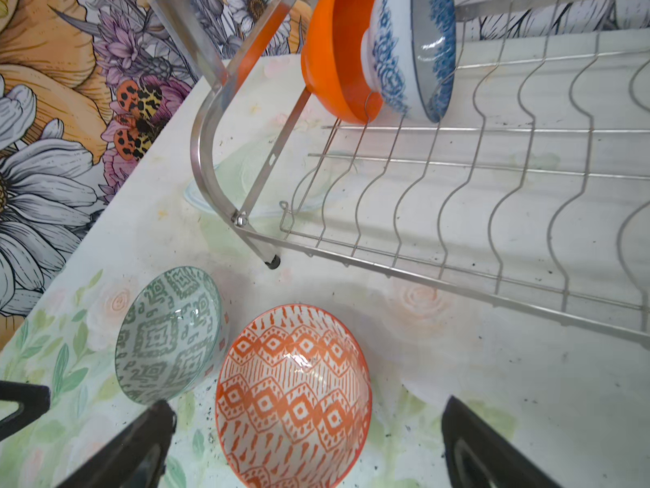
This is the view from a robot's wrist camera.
What two moves in the plane perpendicular to the gripper's axis would put the TCP in line with the orange bowl at pixel (333, 77)? Use a full sentence. Answer: Aiming the tool tip at the orange bowl at pixel (333, 77) without moving forward requires 2.6 cm right and 11.1 cm up.
If the hand keeps moving straight where it points, how far until the fingertips are level with the orange bowl at pixel (333, 77)? Use a full sentence. Answer: Ignoring sideways offset, the orange bowl at pixel (333, 77) is ahead of the fingertips along the tool axis by 20.3 cm.
What is the fingertip distance to the grey-green patterned round bowl at pixel (171, 344)? Use a full sentence. Answer: The grey-green patterned round bowl at pixel (171, 344) lies roughly 24.9 cm from the fingertips.
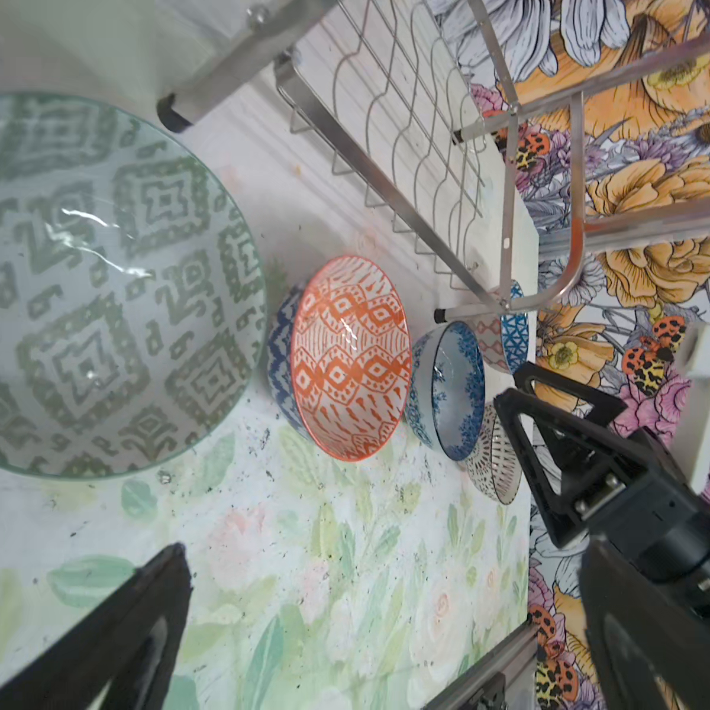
What two moves in the plane perpendicular to the gripper's axis would put the TCP in line with the blue-white bowl at pixel (284, 316)? Use a full sentence. Answer: Aiming the tool tip at the blue-white bowl at pixel (284, 316) without moving forward requires 5.2 cm left and 0.4 cm up.
If the hand keeps moving straight where it points, how far until the fingertips are level with the blue-white bowl at pixel (284, 316)? Use a full sentence. Answer: Ignoring sideways offset, the blue-white bowl at pixel (284, 316) is ahead of the fingertips along the tool axis by 13.5 cm.
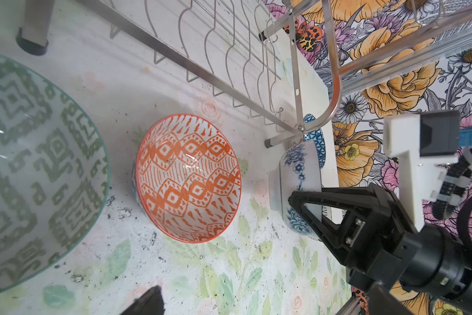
What two moves in the plane perpendicular to the gripper's axis would put the TCP in line with the grey-green patterned bowl at pixel (43, 182)? Use a full sentence. Answer: Aiming the tool tip at the grey-green patterned bowl at pixel (43, 182) without moving forward requires 15.7 cm left and 2.0 cm up.
If the hand keeps moving straight where it points, how far until the fingertips are level with the orange-and-white patterned bowl at pixel (188, 175)? Use a full sentence. Answer: Ignoring sideways offset, the orange-and-white patterned bowl at pixel (188, 175) is ahead of the fingertips along the tool axis by 16.5 cm.
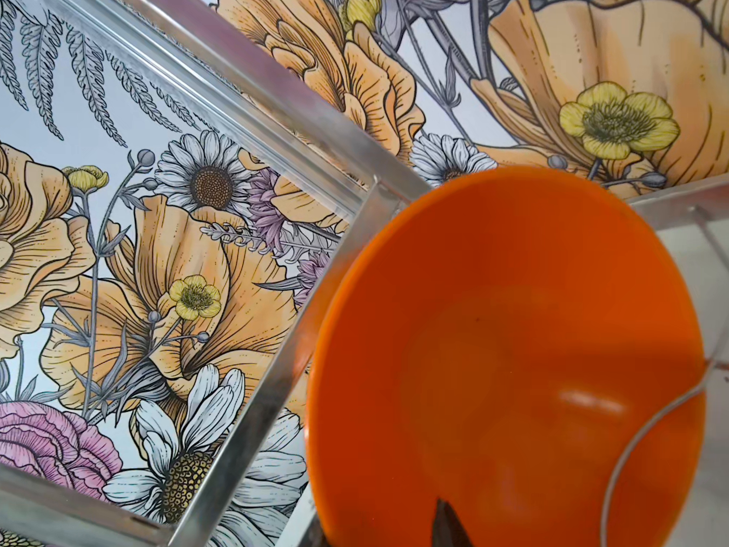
If the hand keeps moving straight where it points, how far until the fingertips are level with the dish rack at pixel (5, 493)? Use a full sentence. Answer: Ignoring sideways offset, the dish rack at pixel (5, 493) is ahead of the fingertips along the tool axis by 2.1 cm.
